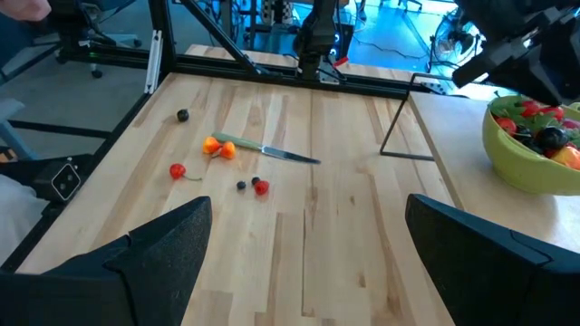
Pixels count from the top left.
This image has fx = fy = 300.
How far must I translate sideways so my jaws align with the red berry at (263, 185), in centimeters? No need to be exact. Use a full sentence.
=> To line the gripper up with the red berry at (263, 185), it needs to move 5 centimetres left.
How far must I translate sideways so my jaws align with the bowl at (536, 175), in centimeters? No need to be exact. Use a full sentence.
=> To line the gripper up with the bowl at (536, 175), it needs to move 24 centimetres right.
From the tips of the fingers, how far forward along the approach axis is the bowl at (536, 175), in centimeters? No need to be exact. Use a full sentence.
=> The approach-axis offset between the TCP and the bowl at (536, 175) is 18 centimetres.
Would a 58 centimetres advance of the TCP along its approach vector fall short of the red berry at (263, 185)? Answer yes or no.
=> No.
